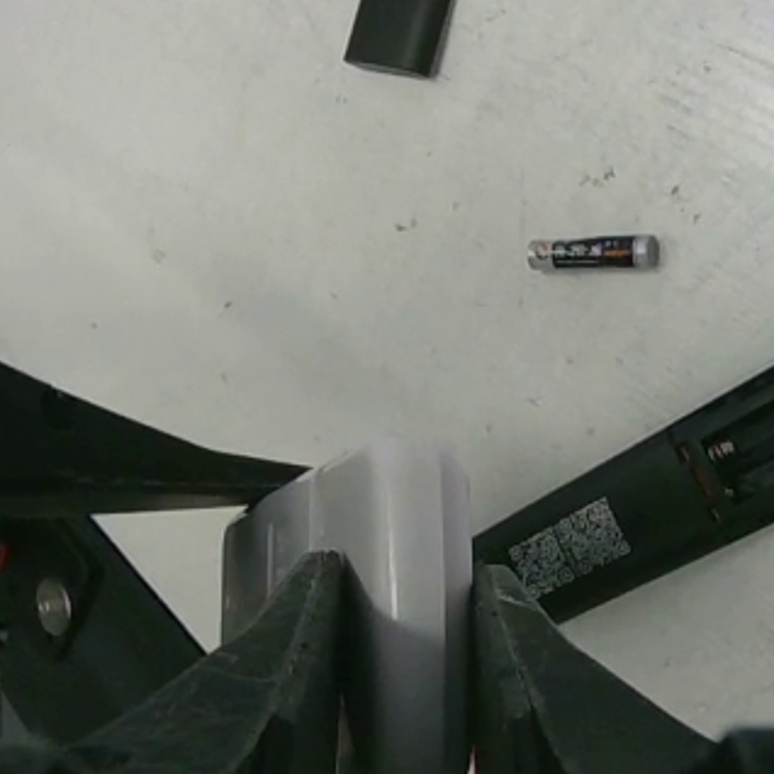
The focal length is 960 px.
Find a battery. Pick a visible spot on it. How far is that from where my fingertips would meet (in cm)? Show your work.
Where the fingertips would meet: at (406, 582), depth: about 14.9 cm
Battery: at (634, 251), depth: about 29.4 cm
Ahead = object depth - fingertip depth = 29.4 - 14.9 = 14.5 cm
Right of the fingertips: about 6.7 cm
Down from the fingertips: about -8.3 cm
Straight-line distance = sqrt(ahead^2 + right^2 + down^2) = sqrt(14.5^2 + 6.7^2 + (-8.3)^2) = 18.0 cm
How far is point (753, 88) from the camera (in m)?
0.277
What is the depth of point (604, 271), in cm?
30.9
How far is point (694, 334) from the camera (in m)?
0.292
